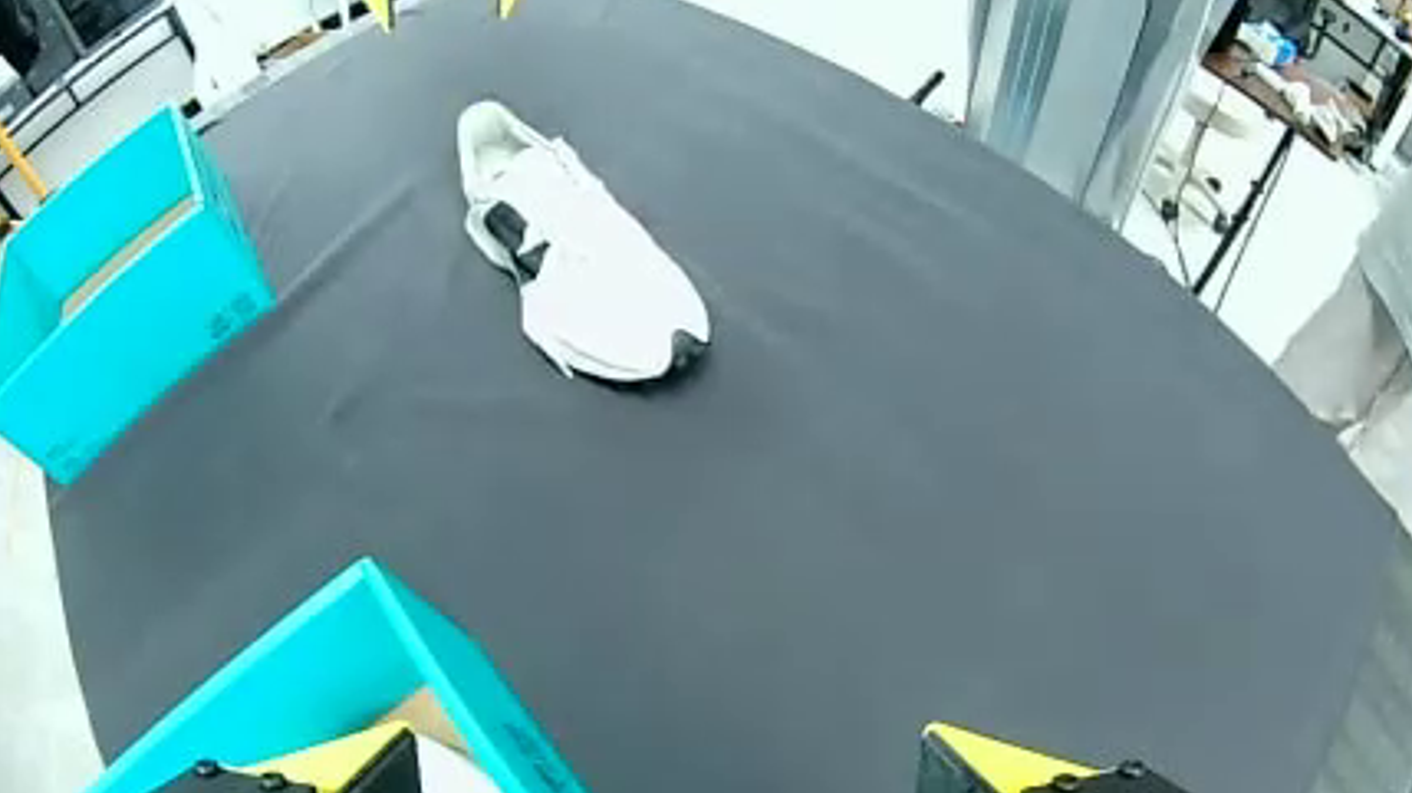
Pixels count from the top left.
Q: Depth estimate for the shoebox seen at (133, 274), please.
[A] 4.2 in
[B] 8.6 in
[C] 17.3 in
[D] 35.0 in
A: [C]
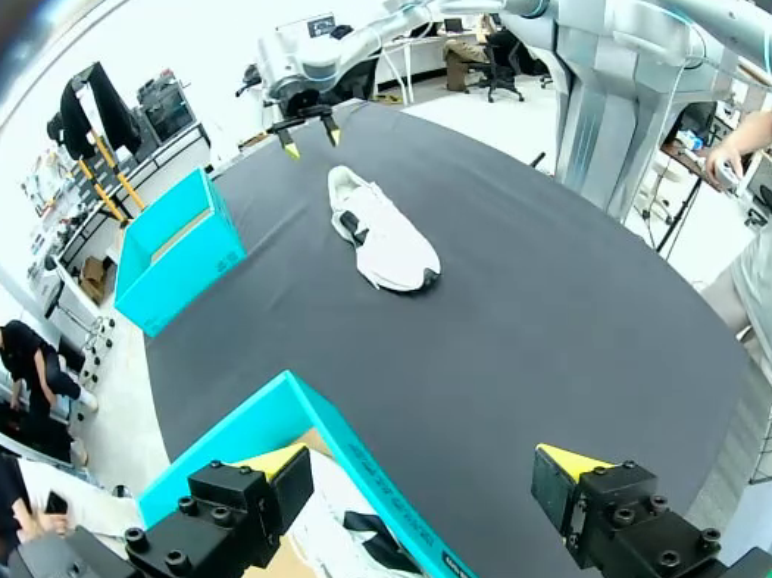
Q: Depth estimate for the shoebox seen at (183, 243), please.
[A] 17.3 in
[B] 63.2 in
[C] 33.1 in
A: [A]
